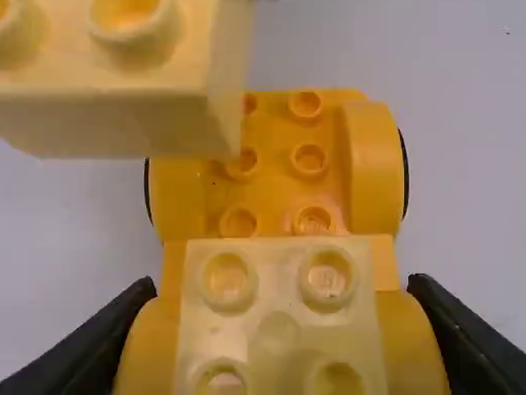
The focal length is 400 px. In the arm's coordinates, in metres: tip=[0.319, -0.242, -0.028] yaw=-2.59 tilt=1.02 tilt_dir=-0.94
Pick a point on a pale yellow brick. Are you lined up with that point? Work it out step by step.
Pale yellow brick: pixel (278, 325)
Where the gripper would land, going straight down: (284, 298)
Error right in the image ≈ 0.003 m
Error up in the image ≈ -0.011 m
Image right, in the arm's axes = (cos(yaw), sin(yaw)) = (cos(-2.59), sin(-2.59)) = (-0.852, -0.524)
Image up, in the arm's axes = (-sin(yaw), cos(yaw)) = (0.524, -0.852)
Move = error right × image right + error up × image up = 0.003 × (-0.852, -0.524) + (-0.011) × (0.524, -0.852) = (-0.008, 0.008) m
Goal = tip + move = (0.319, -0.242) + (-0.008, 0.008) = (0.311, -0.234) m
Distance to move = √((-0.008)² + 0.008²) = 0.011 m
Lined up (within 0.02 m)? 0.011 < 0.02, so yes
